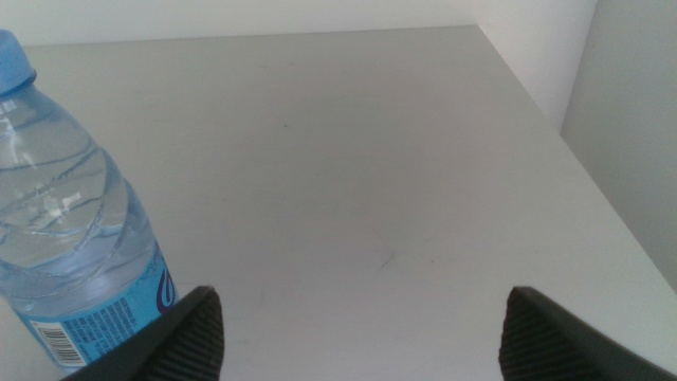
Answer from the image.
From fingertips to the bottle, what's the distance in cm? Number only.
12.3
